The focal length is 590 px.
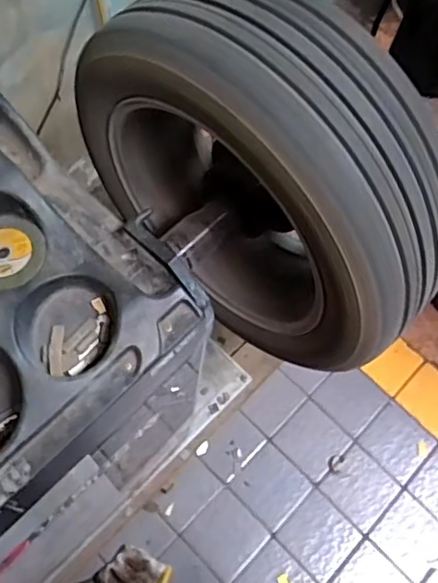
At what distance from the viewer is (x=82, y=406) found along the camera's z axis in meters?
0.618

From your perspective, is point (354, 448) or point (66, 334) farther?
point (354, 448)

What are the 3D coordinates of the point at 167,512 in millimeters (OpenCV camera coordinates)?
(-122, 518, 1407)

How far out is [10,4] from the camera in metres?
1.118

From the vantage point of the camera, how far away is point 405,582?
140.5 cm

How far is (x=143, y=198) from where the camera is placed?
3.446 ft

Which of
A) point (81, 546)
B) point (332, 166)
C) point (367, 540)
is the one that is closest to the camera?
point (332, 166)

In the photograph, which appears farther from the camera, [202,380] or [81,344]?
[202,380]

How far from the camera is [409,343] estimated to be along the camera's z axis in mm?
1652

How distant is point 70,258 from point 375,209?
34.6 centimetres

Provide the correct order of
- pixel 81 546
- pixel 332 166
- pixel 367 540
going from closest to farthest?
pixel 332 166, pixel 81 546, pixel 367 540

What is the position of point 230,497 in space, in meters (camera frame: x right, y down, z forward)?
(0.028, 0.494, 1.437)

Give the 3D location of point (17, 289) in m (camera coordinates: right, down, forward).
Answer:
(-0.219, -0.003, 0.642)

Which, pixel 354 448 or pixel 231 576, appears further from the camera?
pixel 354 448

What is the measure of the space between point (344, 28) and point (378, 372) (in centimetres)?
108.0

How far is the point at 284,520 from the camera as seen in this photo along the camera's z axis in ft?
4.678

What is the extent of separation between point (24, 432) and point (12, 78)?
900 mm

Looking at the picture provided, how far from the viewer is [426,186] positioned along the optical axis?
0.691 meters

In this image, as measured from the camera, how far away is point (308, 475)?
148.0 centimetres

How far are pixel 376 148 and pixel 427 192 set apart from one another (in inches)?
3.64

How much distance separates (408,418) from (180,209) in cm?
85.5

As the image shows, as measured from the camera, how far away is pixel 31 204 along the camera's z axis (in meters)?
0.674

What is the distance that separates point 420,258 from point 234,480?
90.7cm
